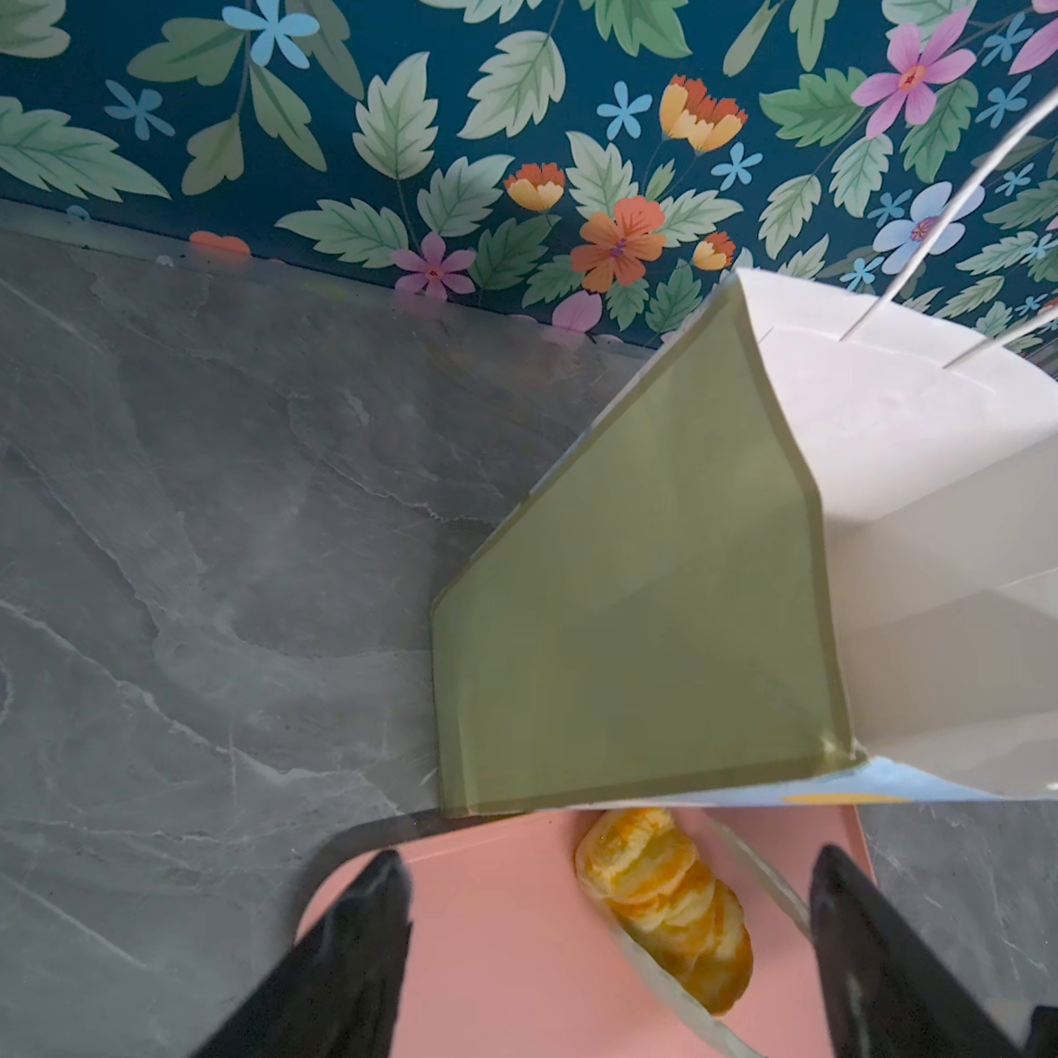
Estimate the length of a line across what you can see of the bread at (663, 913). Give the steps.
Actual span ≈ 5.2 cm
Edges: (635, 940), (709, 870)
Span in pixels = √((709 − 635)² + (940 − 870)²) = 102 px
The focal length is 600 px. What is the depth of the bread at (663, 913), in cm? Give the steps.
Distance from the camera = focal length × actual span ÷ span in pixels = 600 × 5.2 ÷ 102 = 30.6 cm
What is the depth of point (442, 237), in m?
0.413
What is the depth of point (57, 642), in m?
0.262
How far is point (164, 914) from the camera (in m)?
0.249
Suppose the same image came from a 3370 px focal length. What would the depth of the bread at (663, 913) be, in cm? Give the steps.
Distance from the camera = focal length × actual span ÷ span in pixels = 3370 × 5.2 ÷ 102 = 171.8 cm
